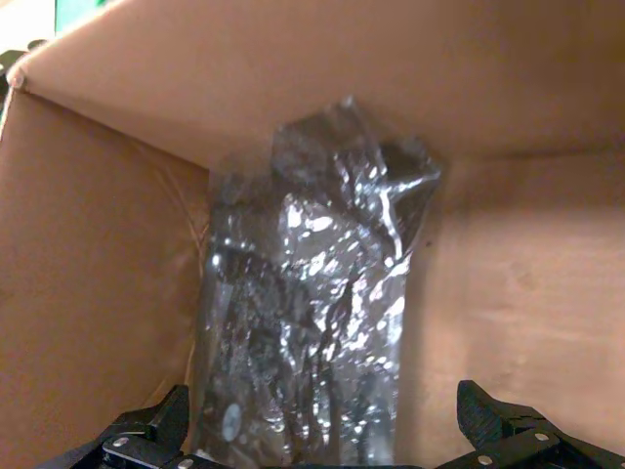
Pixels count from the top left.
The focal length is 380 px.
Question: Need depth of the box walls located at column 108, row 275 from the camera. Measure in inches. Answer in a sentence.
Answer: The estimated depth of the box walls located at column 108, row 275 from the camera is 9.0 in.

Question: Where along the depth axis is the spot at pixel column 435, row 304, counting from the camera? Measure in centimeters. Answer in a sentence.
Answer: From the lens, the spot at pixel column 435, row 304 is about 20.7 cm away.

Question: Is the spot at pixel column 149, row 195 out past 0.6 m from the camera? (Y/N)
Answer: N

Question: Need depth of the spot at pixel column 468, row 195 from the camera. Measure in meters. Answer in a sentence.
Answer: The spot at pixel column 468, row 195 appears at a camera distance of 0.207 m.

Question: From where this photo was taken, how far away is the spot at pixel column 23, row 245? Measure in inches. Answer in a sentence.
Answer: The camera sees the spot at pixel column 23, row 245 at a depth of 7.5 in.

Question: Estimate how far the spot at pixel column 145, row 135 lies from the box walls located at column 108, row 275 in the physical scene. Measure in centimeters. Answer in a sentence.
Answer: As the crow flies, the box walls located at column 108, row 275 to the spot at pixel column 145, row 135 is 8.7 cm.

